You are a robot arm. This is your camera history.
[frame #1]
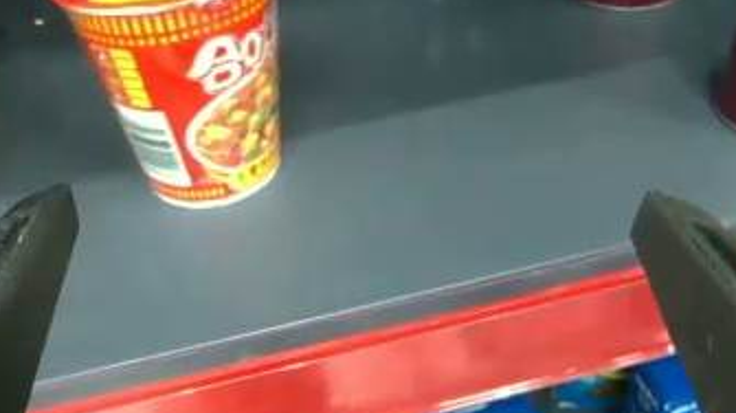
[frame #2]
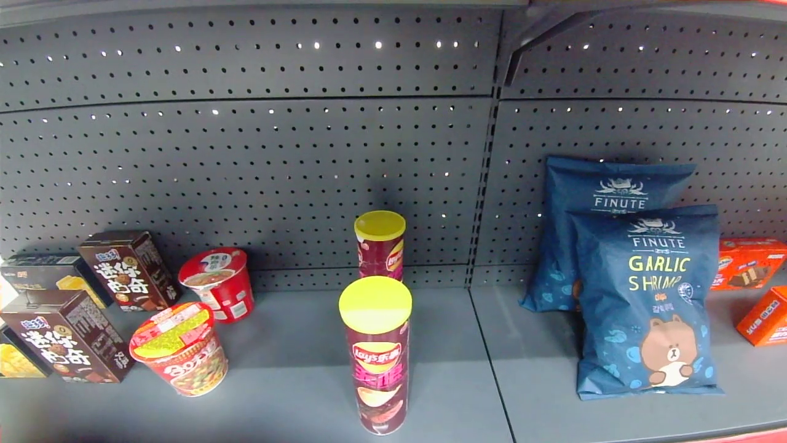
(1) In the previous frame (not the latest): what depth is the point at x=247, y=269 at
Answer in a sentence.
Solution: The point at x=247, y=269 has a depth from the camera of 11.8 in.
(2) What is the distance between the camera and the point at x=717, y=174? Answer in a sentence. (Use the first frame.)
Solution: In camera coordinates, the point at x=717, y=174 has a depth of 13.2 in.
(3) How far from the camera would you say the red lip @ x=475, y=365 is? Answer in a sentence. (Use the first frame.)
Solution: The distance from the camera to the red lip @ x=475, y=365 comes out to 11.2 in.
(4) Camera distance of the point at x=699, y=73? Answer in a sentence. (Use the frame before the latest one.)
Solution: The point at x=699, y=73 appears at a camera distance of 15.8 in.
